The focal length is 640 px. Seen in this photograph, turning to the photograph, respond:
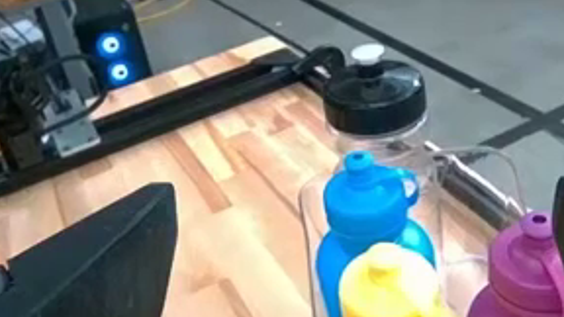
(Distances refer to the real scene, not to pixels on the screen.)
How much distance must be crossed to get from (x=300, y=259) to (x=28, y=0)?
967 millimetres

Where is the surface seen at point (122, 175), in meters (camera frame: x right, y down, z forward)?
(-0.187, 0.018, 0.773)

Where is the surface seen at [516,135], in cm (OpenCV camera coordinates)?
(83.3, -8.1, 223.1)

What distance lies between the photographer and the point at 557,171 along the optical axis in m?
2.032

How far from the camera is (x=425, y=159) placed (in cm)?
41.3

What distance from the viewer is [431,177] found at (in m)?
0.429

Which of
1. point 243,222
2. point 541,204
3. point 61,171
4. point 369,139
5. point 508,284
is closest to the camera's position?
point 508,284

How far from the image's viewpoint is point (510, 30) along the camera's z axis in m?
2.899

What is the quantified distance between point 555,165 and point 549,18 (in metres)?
1.165

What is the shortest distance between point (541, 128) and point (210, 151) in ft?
5.873

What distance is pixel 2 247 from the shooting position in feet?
2.297

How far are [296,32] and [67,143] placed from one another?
94.97 inches

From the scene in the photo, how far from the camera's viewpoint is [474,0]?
321.7 cm

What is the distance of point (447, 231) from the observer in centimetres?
59.2

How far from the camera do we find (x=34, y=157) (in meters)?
0.782

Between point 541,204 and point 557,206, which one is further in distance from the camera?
point 541,204

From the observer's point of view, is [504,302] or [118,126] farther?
[118,126]

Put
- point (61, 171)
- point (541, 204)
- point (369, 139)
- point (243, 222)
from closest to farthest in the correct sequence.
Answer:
point (369, 139) → point (243, 222) → point (61, 171) → point (541, 204)

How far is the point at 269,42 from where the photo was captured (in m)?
0.995

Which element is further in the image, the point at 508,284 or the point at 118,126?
the point at 118,126

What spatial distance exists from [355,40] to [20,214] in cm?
243.6

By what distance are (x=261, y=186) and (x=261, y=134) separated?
4.31 inches

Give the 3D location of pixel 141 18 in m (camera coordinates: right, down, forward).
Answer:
(-0.784, -0.793, 3.615)
